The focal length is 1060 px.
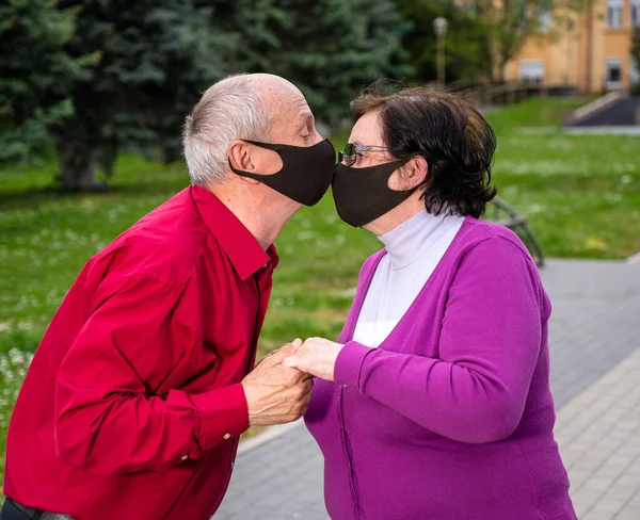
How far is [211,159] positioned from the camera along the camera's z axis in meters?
2.64

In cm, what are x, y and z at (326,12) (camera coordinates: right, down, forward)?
(19, -676, 2902)

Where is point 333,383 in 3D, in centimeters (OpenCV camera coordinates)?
(4, 32, 280)

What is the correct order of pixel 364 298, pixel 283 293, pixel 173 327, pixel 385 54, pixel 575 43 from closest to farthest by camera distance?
pixel 173 327
pixel 364 298
pixel 283 293
pixel 385 54
pixel 575 43

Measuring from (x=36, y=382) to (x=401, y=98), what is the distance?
3.75 ft

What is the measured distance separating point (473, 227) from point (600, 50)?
68.5 meters

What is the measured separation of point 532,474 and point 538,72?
6853 cm

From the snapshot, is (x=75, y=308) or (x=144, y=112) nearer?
(x=75, y=308)

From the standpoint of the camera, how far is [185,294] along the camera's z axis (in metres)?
2.40

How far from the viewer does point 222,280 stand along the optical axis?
2520 mm

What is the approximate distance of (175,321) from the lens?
2.40 m

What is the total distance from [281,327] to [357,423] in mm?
6436

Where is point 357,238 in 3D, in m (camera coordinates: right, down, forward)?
(0.55, -0.32, 15.45)

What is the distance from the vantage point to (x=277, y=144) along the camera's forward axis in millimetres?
2672

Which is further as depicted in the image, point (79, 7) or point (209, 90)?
point (79, 7)

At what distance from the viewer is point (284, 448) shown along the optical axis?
6.23 metres

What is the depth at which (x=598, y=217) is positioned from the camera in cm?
1780

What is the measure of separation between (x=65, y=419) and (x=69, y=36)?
688 inches

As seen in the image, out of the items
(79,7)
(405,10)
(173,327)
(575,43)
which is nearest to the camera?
(173,327)

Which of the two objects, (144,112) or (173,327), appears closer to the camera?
(173,327)

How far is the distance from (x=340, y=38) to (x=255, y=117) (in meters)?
27.9

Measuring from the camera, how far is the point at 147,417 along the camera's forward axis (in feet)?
7.63

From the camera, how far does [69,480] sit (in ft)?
8.16
